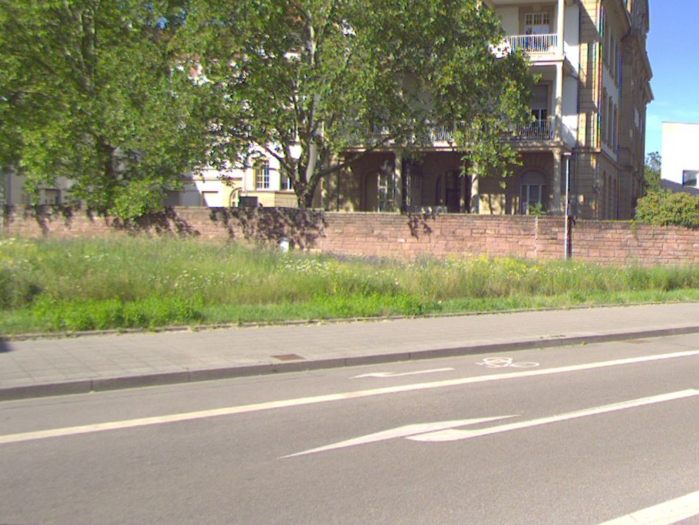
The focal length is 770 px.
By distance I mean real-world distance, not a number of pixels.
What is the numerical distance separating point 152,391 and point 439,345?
411cm

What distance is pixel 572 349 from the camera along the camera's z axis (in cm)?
1127

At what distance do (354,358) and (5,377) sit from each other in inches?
152

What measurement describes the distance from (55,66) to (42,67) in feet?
3.25

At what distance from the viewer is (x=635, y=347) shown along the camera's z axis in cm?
1151

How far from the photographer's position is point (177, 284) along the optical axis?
47.0 ft

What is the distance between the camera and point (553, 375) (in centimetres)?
895

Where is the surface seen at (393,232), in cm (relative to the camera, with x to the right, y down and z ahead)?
(188, -120, 3158)

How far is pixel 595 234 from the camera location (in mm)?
28708

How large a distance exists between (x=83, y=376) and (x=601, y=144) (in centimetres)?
3662

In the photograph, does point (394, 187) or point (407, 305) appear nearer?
point (407, 305)

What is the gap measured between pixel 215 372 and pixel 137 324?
119 inches

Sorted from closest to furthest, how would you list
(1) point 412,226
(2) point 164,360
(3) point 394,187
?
(2) point 164,360 < (1) point 412,226 < (3) point 394,187

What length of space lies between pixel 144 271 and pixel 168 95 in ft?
55.5

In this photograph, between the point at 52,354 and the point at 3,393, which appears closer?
the point at 3,393

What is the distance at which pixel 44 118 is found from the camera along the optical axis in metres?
36.9

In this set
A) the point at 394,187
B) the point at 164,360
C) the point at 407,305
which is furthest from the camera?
the point at 394,187

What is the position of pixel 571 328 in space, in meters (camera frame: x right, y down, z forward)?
(3.83, 1.11, 12.82)

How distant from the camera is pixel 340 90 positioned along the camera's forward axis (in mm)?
28311

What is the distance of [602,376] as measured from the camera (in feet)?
29.0

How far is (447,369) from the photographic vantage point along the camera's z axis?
9.53m

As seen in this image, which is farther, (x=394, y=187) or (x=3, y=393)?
(x=394, y=187)

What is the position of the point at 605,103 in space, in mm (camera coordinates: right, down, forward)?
(15143, -9145, 43646)
